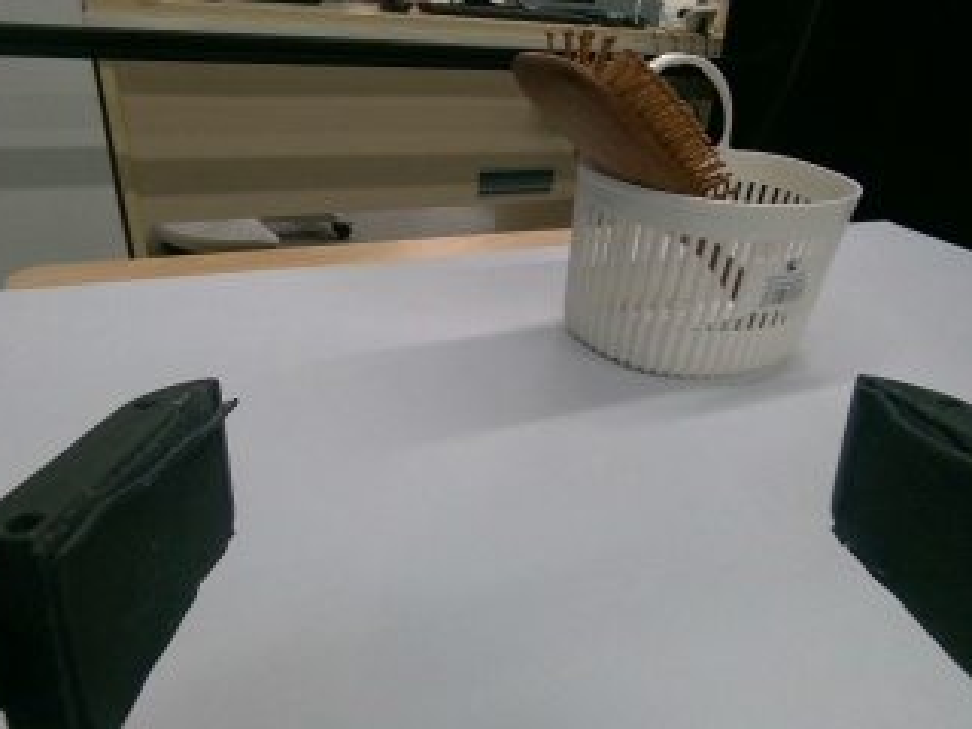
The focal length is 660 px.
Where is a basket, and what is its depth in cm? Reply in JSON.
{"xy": [697, 271], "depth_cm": 33.1}
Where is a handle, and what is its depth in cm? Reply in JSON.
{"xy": [684, 59], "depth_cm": 37.9}
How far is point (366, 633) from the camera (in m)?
0.209
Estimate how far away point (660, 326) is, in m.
0.352
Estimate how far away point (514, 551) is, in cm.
24.5
